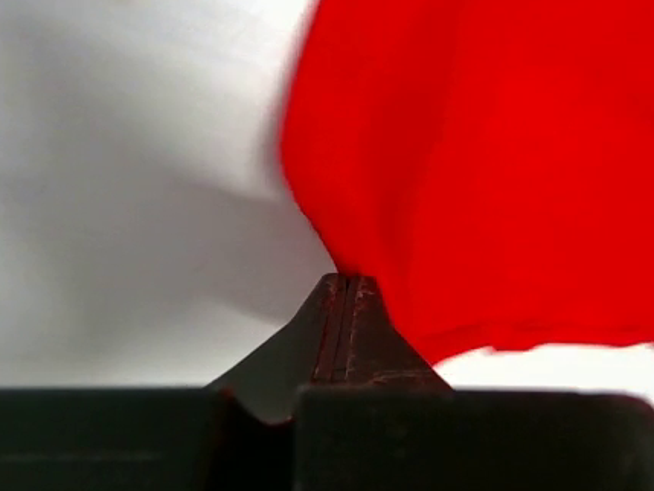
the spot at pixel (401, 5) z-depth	143mm.
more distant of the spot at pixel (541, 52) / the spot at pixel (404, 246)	The spot at pixel (404, 246).
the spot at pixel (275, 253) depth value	180mm.
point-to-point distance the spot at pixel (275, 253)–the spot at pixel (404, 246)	40mm.
